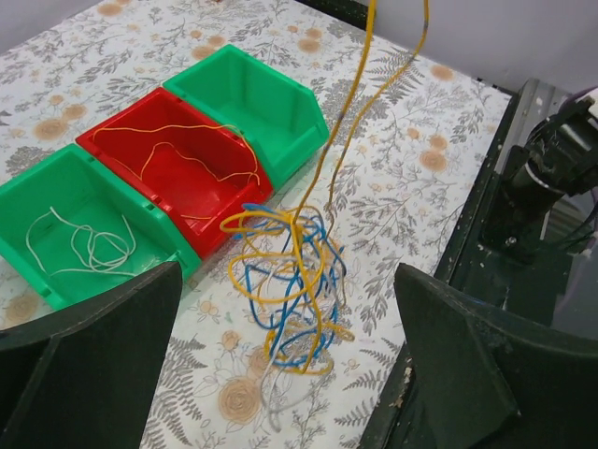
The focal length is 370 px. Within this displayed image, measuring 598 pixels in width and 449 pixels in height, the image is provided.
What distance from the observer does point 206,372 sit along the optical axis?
1.161ft

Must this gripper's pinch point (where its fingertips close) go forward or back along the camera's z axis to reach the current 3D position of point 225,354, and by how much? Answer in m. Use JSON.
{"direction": "forward", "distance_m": 0.215}

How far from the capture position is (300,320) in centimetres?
39.0

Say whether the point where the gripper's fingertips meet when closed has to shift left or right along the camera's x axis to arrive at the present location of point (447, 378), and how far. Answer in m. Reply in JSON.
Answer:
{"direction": "right", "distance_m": 0.045}

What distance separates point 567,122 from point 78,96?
623 millimetres

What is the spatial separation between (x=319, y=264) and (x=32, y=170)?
1.021ft

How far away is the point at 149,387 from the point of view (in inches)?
4.66

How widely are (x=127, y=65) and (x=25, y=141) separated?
194 mm

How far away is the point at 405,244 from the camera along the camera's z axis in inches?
17.78

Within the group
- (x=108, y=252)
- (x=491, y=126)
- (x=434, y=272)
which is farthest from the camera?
(x=491, y=126)

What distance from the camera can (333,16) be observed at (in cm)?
70.5

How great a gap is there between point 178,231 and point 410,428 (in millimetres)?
296

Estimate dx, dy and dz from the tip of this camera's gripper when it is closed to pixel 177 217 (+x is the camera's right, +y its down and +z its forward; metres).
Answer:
(-0.110, -0.028, 0.208)

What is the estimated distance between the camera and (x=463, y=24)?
0.644 m

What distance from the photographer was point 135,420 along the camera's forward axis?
0.108 metres

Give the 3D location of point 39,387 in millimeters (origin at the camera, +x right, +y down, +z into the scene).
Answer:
(-46, 29, 66)

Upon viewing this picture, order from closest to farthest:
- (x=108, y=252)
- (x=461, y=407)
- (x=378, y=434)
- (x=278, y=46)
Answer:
(x=461, y=407) → (x=378, y=434) → (x=108, y=252) → (x=278, y=46)

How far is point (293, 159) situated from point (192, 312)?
0.216 metres

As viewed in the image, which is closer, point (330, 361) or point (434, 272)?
point (330, 361)

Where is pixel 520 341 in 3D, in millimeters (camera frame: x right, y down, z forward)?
(45, 22, 72)

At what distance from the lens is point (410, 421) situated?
35.4 cm

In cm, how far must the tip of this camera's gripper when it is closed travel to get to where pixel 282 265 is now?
27.2

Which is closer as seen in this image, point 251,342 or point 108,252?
point 251,342

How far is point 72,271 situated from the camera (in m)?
0.387

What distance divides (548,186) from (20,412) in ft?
1.728

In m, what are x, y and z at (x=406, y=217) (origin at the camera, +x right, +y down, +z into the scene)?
(0.149, -0.013, 0.473)

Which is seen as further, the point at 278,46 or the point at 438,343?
the point at 278,46
